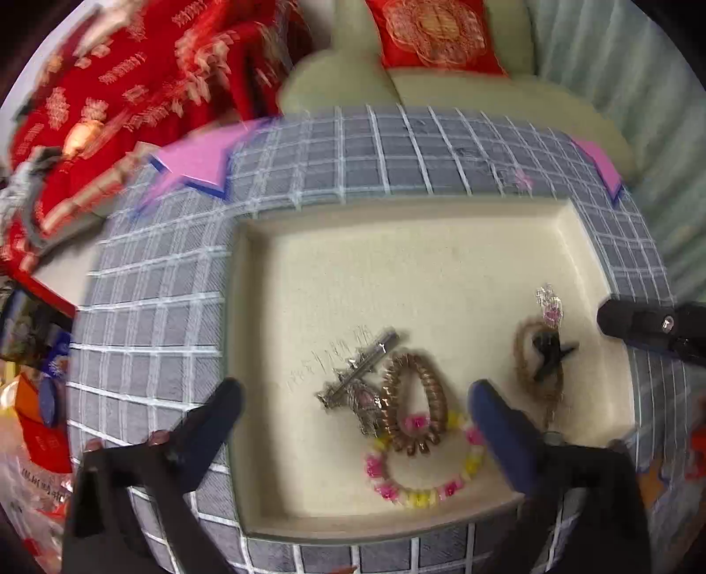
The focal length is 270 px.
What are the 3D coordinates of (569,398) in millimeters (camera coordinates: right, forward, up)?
(160, 149, -72)

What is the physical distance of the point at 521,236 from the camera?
19.8cm

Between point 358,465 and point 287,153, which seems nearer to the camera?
point 358,465

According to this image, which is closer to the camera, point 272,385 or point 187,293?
point 272,385

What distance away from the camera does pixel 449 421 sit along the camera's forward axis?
5.79 inches

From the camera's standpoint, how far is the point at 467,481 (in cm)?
13.5

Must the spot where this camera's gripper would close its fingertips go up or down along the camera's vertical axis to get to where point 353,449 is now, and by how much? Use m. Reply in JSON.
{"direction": "down", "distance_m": 0.054}

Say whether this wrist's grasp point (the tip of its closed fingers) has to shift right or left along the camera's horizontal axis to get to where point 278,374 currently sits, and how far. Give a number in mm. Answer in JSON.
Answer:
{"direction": "left", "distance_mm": 49}

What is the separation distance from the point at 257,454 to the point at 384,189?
0.734ft

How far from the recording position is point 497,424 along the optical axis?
0.078 metres

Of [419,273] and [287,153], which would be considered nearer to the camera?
[419,273]

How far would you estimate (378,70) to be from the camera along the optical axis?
498mm

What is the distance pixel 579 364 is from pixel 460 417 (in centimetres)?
11.4

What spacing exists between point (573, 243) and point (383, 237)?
0.588 ft

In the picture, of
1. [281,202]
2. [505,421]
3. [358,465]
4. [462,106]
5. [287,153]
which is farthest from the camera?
[462,106]

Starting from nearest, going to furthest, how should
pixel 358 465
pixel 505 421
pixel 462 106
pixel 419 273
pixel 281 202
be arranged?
pixel 505 421 < pixel 358 465 < pixel 419 273 < pixel 281 202 < pixel 462 106

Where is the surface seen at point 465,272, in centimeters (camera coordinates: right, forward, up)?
(8.0, 18.6, 2.1)

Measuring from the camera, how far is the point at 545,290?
180 mm

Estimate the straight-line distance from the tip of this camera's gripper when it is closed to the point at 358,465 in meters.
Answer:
0.065

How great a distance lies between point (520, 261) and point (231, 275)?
215mm

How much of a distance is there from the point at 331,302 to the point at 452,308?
0.270 ft

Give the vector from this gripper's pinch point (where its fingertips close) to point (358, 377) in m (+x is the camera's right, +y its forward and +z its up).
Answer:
(0.002, 0.030, -0.011)

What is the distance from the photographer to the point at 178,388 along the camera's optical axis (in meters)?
0.165

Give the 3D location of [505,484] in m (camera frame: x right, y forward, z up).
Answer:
(0.099, 0.131, -0.121)

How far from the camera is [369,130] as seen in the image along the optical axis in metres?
0.255

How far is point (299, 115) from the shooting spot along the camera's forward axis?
0.905 ft
